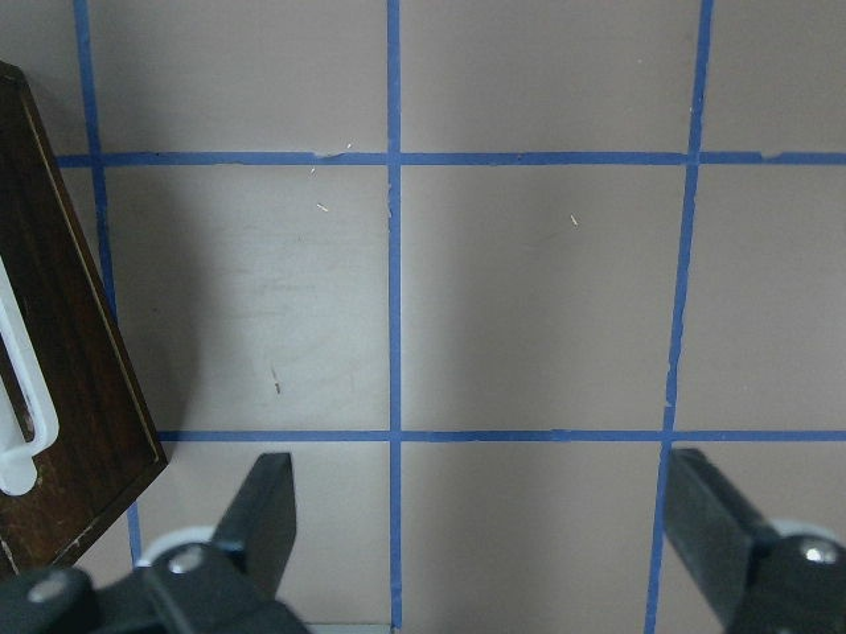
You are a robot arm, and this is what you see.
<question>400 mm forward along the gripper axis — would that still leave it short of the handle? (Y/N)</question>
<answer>N</answer>
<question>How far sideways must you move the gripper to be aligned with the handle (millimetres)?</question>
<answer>left: 260 mm</answer>
